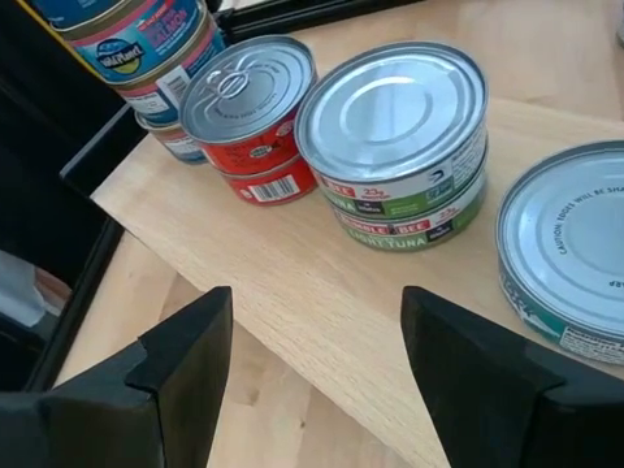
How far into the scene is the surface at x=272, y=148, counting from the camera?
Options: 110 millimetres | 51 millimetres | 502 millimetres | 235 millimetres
235 millimetres
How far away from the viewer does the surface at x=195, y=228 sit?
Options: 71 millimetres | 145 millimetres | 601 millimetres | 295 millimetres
295 millimetres
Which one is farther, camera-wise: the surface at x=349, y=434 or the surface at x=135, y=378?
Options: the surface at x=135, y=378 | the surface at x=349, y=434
the surface at x=349, y=434
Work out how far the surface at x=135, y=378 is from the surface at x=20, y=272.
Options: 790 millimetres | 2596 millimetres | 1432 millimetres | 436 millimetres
1432 millimetres
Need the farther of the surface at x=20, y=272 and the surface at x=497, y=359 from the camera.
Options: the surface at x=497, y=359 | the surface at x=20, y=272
the surface at x=20, y=272
